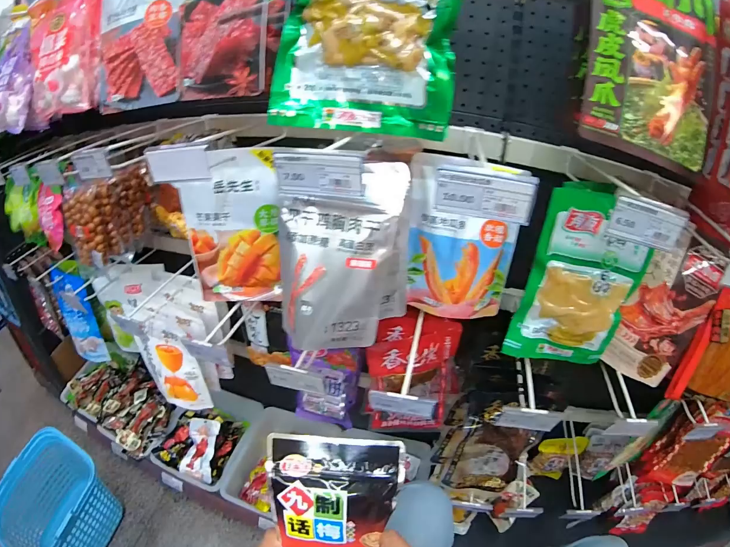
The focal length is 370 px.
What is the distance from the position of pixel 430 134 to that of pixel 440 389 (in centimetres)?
46.4

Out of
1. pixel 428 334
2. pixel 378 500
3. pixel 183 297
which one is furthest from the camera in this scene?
pixel 183 297

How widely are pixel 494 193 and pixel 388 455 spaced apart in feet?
0.985

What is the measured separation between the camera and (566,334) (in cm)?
41.2

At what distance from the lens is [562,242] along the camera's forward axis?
35.4 cm

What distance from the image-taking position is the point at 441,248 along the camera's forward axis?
1.610ft

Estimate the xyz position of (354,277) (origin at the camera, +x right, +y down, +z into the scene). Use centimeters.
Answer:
(-1.1, 0.4, 37.3)

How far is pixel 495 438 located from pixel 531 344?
16.4cm

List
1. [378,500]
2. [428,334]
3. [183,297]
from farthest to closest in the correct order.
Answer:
[183,297]
[428,334]
[378,500]

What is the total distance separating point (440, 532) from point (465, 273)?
419 millimetres

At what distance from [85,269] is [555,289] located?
0.752 metres

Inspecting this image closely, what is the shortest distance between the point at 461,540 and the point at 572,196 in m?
0.933

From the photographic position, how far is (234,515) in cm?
85.4

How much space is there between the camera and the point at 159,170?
338 millimetres

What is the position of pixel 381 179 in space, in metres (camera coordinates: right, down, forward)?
(0.018, -0.101, 0.379)

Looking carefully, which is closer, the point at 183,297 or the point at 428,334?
the point at 428,334

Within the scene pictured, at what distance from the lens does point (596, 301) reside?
0.374 meters

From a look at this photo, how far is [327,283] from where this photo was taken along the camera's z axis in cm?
37.3

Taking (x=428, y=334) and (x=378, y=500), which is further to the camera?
(x=428, y=334)

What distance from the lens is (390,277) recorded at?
0.415 metres

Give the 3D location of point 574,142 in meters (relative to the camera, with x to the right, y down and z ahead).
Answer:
(0.324, -0.208, 0.475)

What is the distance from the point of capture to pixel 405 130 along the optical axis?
14.03 inches
